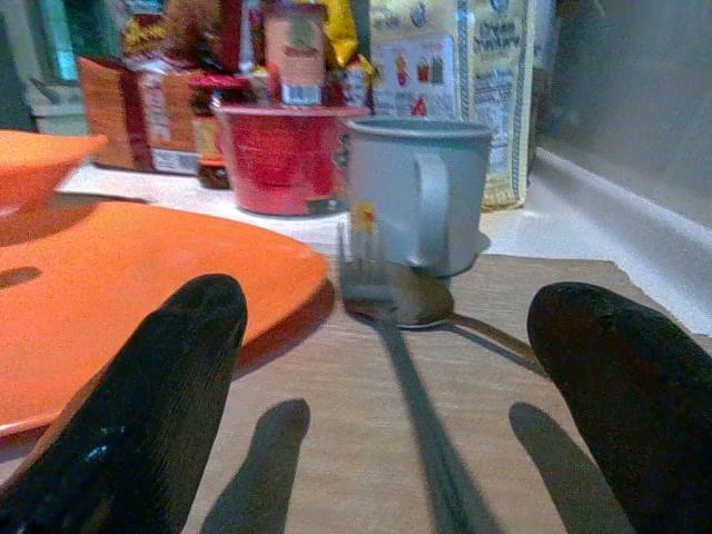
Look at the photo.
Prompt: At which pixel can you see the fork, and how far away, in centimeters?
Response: (384, 316), 19 centimeters

